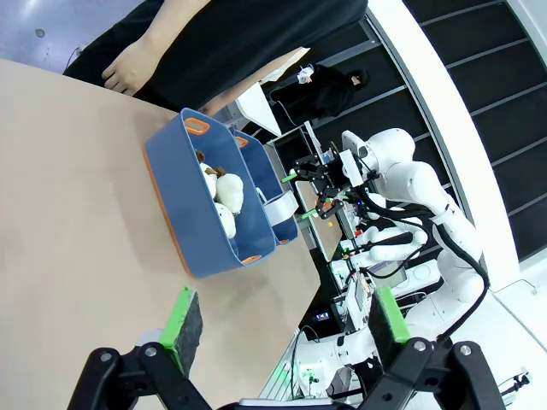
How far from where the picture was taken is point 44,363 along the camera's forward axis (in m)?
0.21

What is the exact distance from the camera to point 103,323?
0.29m

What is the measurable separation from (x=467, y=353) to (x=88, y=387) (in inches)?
4.85

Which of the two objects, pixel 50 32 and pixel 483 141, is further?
pixel 483 141

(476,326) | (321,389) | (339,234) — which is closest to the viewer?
(321,389)

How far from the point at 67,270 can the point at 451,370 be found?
345 mm

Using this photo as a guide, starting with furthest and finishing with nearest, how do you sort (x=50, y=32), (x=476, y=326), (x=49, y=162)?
1. (x=476, y=326)
2. (x=50, y=32)
3. (x=49, y=162)

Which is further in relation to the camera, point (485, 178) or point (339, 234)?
point (485, 178)

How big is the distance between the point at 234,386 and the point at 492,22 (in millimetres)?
5398

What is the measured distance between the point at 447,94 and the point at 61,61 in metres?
4.43

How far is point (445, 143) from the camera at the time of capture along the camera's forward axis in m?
3.81

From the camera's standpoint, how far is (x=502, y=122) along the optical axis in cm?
349.8

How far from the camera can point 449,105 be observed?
370.4 centimetres

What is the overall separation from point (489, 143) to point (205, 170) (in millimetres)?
4531

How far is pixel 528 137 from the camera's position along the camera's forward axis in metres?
3.39

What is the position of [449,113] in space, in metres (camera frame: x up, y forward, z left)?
(1.357, 3.724, -2.486)

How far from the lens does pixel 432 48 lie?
3617 mm

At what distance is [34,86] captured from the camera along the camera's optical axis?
297 mm

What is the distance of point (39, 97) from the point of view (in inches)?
11.94

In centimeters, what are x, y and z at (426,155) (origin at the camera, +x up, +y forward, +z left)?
(77.5, 398.0, -217.8)

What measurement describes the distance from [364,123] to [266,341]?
4.07 metres

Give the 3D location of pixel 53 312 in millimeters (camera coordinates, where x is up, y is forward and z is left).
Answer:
(-102, 242, 218)

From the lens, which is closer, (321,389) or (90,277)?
(90,277)
